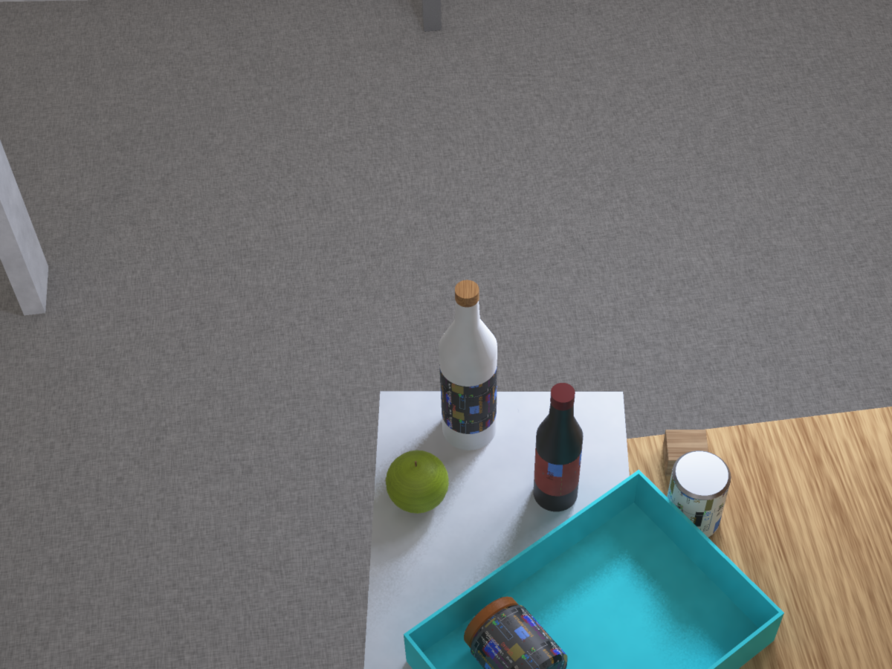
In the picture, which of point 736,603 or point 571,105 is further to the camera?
point 571,105

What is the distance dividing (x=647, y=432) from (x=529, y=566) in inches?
49.31

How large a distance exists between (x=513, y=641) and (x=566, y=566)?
0.18 meters

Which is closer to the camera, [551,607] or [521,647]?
[521,647]

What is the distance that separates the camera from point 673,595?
1.75 m

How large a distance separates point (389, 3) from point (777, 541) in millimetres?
2482

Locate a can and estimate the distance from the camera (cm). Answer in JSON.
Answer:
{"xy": [700, 488], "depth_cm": 172.6}

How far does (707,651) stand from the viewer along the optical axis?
1704 mm

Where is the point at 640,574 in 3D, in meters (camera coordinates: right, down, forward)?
(0.251, 0.311, 1.772)

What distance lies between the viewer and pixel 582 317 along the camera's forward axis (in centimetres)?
315.9

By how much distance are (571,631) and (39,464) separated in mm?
1599

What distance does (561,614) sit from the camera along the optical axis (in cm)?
174.0

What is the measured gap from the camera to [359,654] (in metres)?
2.65

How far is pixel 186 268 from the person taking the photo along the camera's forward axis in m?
3.28

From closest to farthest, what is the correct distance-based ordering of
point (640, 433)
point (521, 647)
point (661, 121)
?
point (521, 647) → point (640, 433) → point (661, 121)

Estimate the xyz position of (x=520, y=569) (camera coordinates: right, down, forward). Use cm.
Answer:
(9.5, 29.7, 173.8)

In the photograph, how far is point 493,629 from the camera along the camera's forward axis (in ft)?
5.37

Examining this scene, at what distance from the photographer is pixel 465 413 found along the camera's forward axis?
1.83 metres
